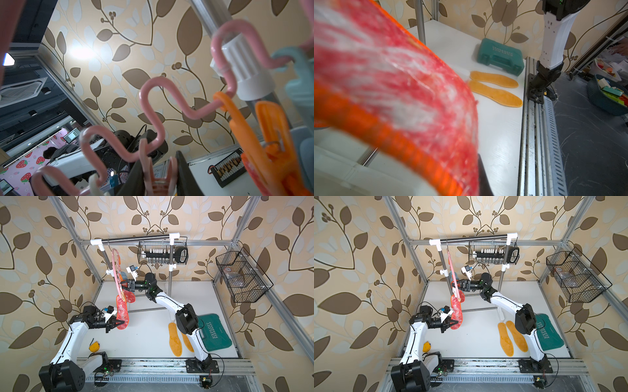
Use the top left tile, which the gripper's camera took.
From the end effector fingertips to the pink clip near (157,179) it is 1.7cm.
